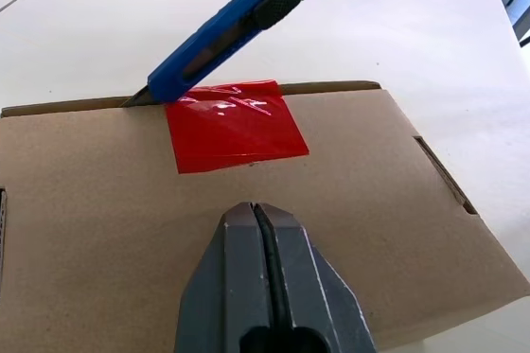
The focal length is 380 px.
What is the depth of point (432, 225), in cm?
11.7
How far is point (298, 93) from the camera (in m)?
0.15
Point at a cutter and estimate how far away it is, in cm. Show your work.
Position in the image: (223, 35)
Opposite edges: (224, 5), (251, 39)
Size in the image = √((251 − 224)² + (39 − 5)²) = 43 px
True size ≈ 1.3 cm
Depth = focal length × true size ÷ size in the image = 380 × 1.3 ÷ 43 = 11.5 cm
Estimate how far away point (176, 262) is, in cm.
9.6
